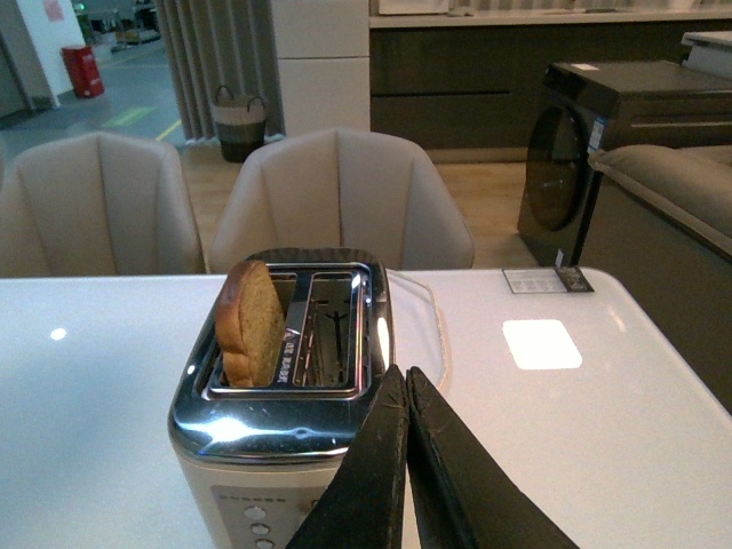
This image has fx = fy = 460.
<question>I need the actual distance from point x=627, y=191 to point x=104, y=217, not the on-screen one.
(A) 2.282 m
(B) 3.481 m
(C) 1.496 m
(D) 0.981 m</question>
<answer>(C)</answer>
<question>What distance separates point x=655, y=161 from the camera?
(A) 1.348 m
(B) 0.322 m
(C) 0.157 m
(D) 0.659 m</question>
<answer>(A)</answer>
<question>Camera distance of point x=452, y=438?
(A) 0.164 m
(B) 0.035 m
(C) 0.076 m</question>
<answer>(C)</answer>
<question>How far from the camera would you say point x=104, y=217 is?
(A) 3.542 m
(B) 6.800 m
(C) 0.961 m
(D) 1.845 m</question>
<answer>(C)</answer>
